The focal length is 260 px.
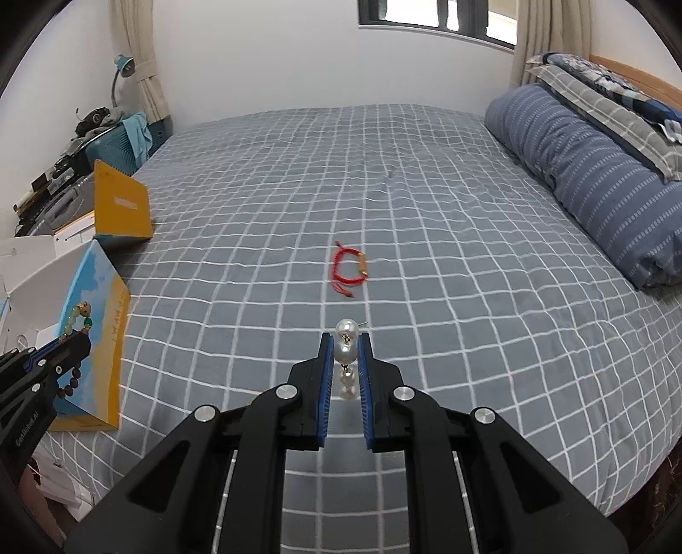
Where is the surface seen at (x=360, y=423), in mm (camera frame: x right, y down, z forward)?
(12, 132, 211)

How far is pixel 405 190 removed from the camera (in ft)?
1.747

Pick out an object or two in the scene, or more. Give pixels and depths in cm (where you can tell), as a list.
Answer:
- big bed [383,191]: 52.7 cm
- blue lamp [123,64]
- window [426,16]

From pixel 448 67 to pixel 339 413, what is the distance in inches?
49.76

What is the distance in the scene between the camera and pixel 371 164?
638mm

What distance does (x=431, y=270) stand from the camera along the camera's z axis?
1.127 feet

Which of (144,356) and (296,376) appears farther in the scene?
(144,356)

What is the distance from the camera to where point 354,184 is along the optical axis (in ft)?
1.821

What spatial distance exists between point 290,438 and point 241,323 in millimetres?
254

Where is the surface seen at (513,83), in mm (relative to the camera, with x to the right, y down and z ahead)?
(742, -869, 752)

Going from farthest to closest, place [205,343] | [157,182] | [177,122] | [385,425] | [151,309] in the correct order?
1. [177,122]
2. [157,182]
3. [151,309]
4. [205,343]
5. [385,425]

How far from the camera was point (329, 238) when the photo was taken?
1.330ft

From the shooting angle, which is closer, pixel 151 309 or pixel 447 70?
pixel 151 309

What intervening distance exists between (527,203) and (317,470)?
0.655 m

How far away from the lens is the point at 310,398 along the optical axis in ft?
0.241

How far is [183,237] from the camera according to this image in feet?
1.412

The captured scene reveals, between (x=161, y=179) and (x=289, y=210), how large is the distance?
0.616 m

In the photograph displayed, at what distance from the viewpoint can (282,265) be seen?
362mm
